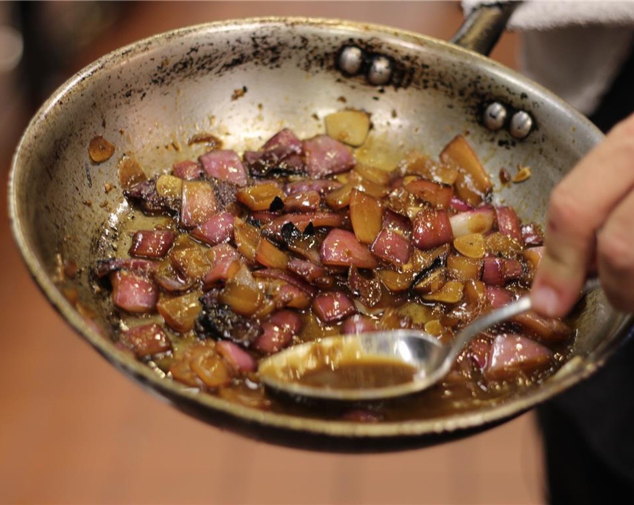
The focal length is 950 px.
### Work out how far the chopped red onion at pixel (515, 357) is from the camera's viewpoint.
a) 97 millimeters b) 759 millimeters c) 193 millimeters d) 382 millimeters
d

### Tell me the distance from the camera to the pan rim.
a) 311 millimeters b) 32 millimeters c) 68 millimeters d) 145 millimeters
a

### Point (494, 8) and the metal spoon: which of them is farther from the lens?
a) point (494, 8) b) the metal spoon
a

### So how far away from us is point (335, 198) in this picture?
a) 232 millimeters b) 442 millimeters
b

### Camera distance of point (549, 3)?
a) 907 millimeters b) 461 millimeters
b

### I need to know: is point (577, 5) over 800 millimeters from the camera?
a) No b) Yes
a

